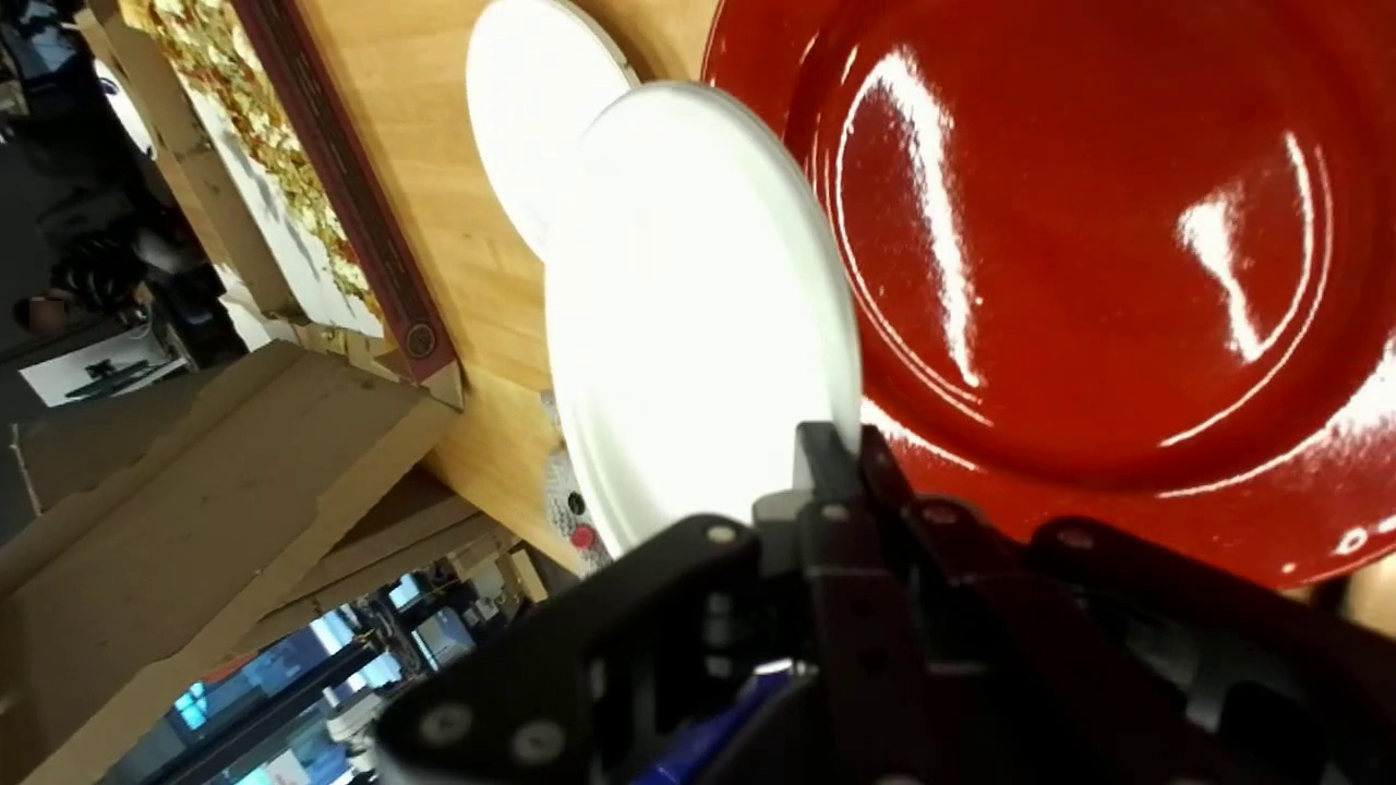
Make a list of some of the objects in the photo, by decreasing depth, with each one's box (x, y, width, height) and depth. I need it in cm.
- pizza: [121, 0, 260, 314], 69.5 cm
- red plate: [705, 0, 691, 587], 24.0 cm

